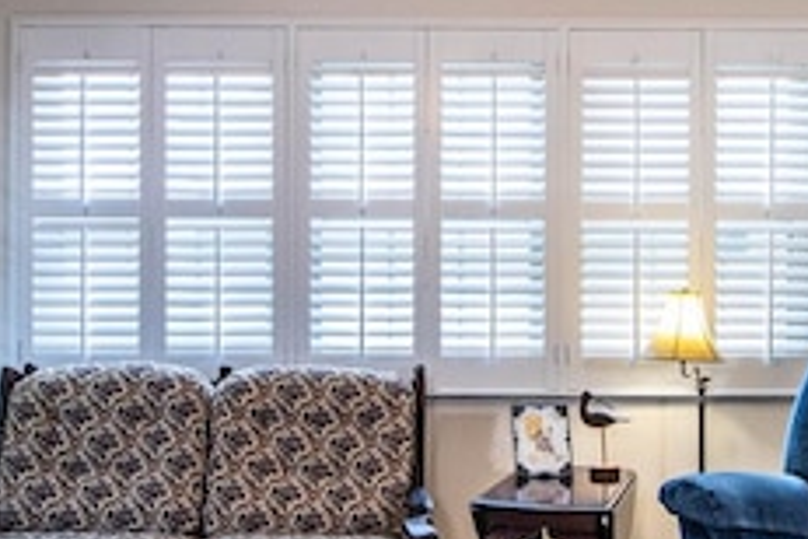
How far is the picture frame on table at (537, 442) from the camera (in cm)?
327.9
